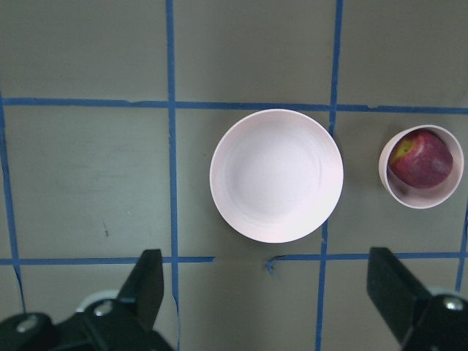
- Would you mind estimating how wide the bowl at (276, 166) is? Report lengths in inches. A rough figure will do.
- 8 inches.
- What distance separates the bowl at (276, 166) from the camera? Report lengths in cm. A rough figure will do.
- 52 centimetres.
